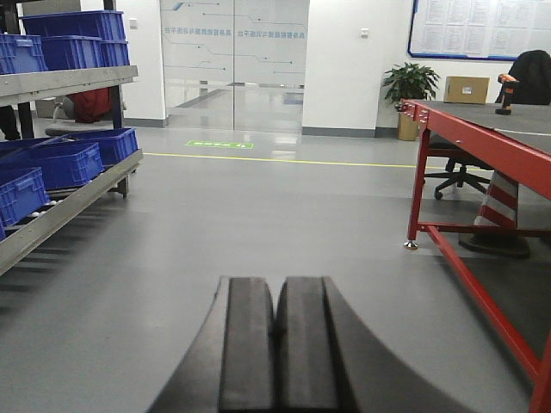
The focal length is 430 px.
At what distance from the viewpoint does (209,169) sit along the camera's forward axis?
375.8 cm

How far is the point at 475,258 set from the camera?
88.62 inches

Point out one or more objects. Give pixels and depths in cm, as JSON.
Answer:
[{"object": "package", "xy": [465, 89], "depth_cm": 245.4}, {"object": "scanner gun", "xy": [505, 94], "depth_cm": 188.6}, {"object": "red table", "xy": [465, 138], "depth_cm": 169.4}]

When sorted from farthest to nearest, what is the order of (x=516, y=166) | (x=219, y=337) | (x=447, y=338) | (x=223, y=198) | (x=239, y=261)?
1. (x=223, y=198)
2. (x=239, y=261)
3. (x=447, y=338)
4. (x=516, y=166)
5. (x=219, y=337)

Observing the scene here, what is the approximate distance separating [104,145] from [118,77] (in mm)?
403

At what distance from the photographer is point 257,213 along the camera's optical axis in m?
2.784

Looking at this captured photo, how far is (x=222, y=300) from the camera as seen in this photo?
10.3 centimetres

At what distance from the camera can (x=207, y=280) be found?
194.5cm

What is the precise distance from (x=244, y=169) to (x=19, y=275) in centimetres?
214.2

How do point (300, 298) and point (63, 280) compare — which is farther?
point (63, 280)

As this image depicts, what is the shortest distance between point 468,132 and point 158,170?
2.668 m

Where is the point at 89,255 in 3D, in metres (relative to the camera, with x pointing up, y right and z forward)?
(-0.310, -0.925, 2.148)

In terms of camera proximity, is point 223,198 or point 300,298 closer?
point 300,298

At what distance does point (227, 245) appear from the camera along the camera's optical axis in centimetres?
231.0

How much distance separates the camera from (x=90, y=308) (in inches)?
67.70

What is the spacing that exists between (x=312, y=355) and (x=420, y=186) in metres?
2.328

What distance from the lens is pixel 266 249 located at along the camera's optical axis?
2.270 meters

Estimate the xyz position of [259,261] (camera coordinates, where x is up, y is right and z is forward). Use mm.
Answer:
(-347, -73, 2142)
